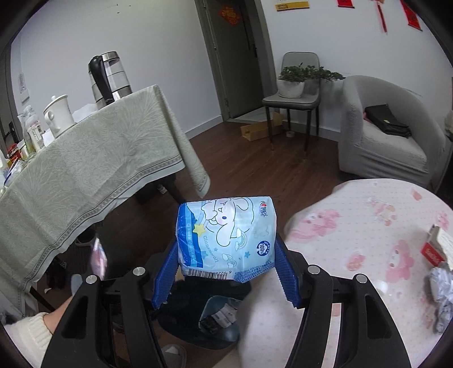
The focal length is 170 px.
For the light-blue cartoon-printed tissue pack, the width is 0.064 metres.
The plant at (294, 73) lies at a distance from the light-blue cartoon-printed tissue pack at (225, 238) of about 1.244 metres.
